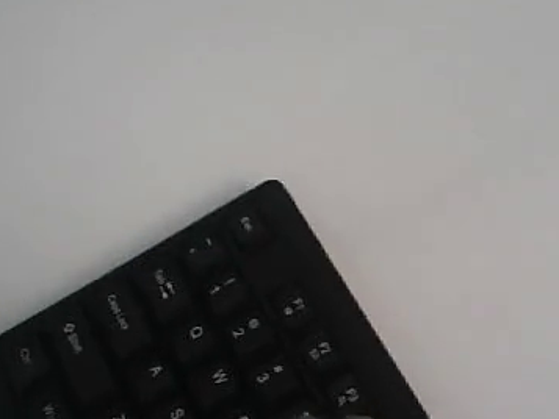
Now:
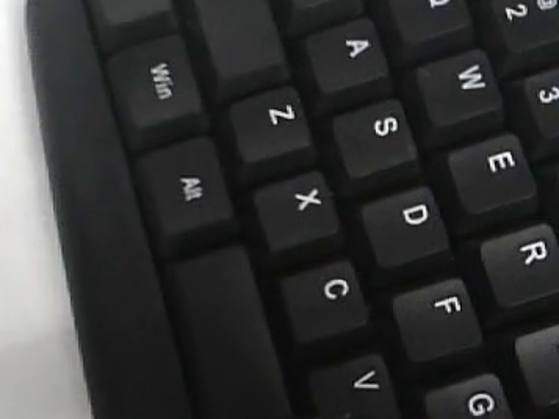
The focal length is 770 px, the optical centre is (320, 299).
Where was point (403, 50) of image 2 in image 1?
[180, 367]
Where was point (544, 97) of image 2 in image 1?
[260, 379]
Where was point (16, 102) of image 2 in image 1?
out of view
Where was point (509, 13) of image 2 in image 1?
[235, 334]
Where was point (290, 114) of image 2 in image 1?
[123, 418]
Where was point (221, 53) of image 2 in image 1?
[81, 390]
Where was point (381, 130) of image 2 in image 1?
[174, 417]
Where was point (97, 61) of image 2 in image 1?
[14, 407]
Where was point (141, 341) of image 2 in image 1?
out of view
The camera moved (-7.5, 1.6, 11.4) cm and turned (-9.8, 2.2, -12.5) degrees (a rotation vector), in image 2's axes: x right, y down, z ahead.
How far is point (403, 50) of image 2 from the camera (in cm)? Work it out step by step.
Match in image 1: (180, 367)
Lens distortion: small
Corrected for the turn = (180, 367) rotated by (9.8, -2.2, 12.5) degrees = (152, 200)
Shift in x = 152 − 403 = -251 px
Pixels from centre = 152 − 320 = -168 px
Depth = (focal length × move right − pixels from centre × move ahead) ÷ shift = (770 × (-7.5) − (-168) × 11.4) ÷ (-251) = (-5775 − (-1915.2)) ÷ (-251) = -3859.8 ÷ (-251) = 15.4 cm
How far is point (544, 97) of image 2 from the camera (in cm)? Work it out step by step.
Match in image 1: (260, 379)
Lens distortion: small
Corrected for the turn = (260, 379) rotated by (9.8, -2.2, 12.5) degrees = (229, 230)
Shift in x = 229 − 544 = -315 px
Pixels from centre = 229 − 320 = -91 px
Depth = (focal length × move right − pixels from centre × move ahead) ÷ shift = (770 × (-7.5) − (-91) × 11.4) ÷ (-315) = (-5775 − (-1037.4)) ÷ (-315) = -4737.6 ÷ (-315) = 15.0 cm
